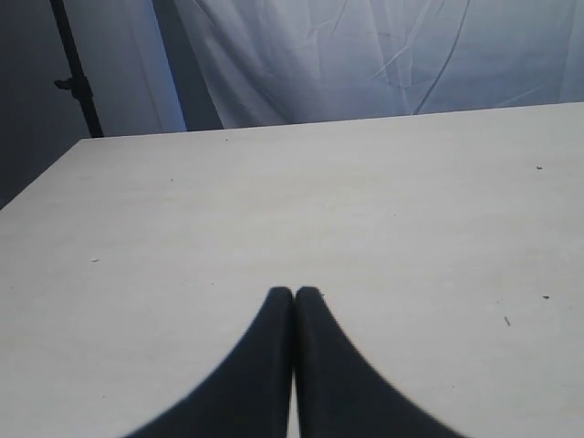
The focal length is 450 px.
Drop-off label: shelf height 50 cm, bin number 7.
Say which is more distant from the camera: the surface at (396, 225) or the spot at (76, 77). the spot at (76, 77)
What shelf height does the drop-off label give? The label gives a shelf height of 50 cm.
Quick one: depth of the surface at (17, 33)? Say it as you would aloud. one hundred two centimetres
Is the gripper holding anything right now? No, nothing.
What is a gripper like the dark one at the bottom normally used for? Grasping and moving objects.
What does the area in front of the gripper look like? It is a bare, pale flat surface with a few small dark marks and a light sheet hanging behind it.
